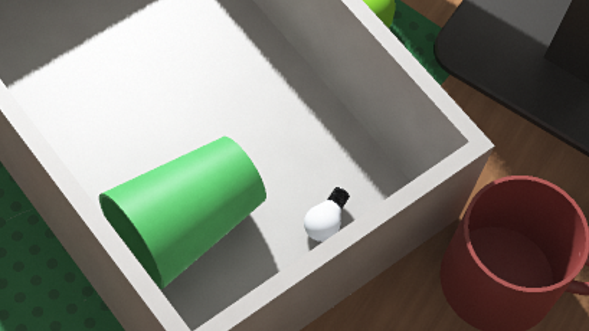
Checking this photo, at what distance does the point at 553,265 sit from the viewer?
969 millimetres

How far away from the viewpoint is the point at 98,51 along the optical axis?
3.369 feet

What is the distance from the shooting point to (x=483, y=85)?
1036mm

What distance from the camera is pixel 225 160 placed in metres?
0.913

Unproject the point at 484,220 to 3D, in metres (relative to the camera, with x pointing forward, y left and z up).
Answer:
(0.973, -0.144, -0.042)

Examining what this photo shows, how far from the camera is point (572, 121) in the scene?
1.028 metres

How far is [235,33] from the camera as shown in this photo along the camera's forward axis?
41.16 inches

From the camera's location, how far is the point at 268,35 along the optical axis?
1.048 m

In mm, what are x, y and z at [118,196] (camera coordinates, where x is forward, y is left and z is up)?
(889, 122, -22)

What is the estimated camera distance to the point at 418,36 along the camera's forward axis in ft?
3.489

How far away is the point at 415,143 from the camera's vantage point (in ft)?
3.135
